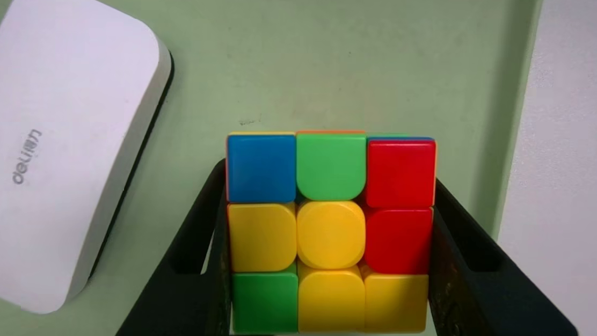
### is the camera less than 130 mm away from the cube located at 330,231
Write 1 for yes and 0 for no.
1

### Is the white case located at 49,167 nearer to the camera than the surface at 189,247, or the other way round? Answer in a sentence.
In the comparison between the surface at 189,247 and the white case located at 49,167, the closer to the camera is the surface at 189,247.

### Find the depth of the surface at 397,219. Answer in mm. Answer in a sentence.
The estimated depth of the surface at 397,219 from the camera is 100 mm.

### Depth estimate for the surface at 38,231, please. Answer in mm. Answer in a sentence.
Relative to the camera, the surface at 38,231 sits at a depth of 134 mm.

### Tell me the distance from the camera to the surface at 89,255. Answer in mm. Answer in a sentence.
The distance between the lens and the surface at 89,255 is 144 mm.

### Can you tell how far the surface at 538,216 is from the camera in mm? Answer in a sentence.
The picture puts the surface at 538,216 at a depth of 157 mm.

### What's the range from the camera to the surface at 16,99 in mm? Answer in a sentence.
The z-distance from the camera to the surface at 16,99 is 130 mm.

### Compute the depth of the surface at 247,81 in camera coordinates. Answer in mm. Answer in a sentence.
The camera is separated from the surface at 247,81 by 156 mm.

